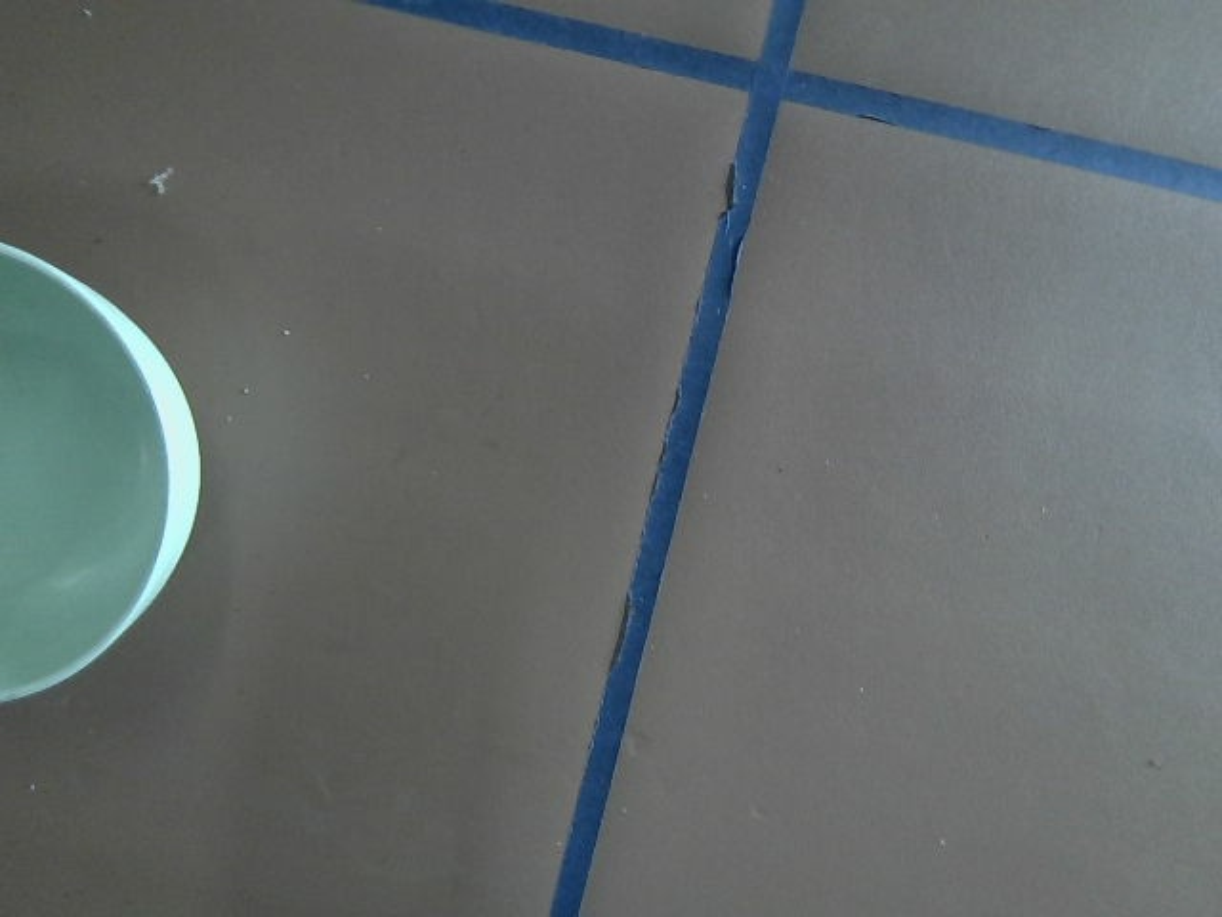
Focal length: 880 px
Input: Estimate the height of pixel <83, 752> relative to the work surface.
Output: Its height is 0.0in.
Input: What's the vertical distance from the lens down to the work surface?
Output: It's 11.7in up.
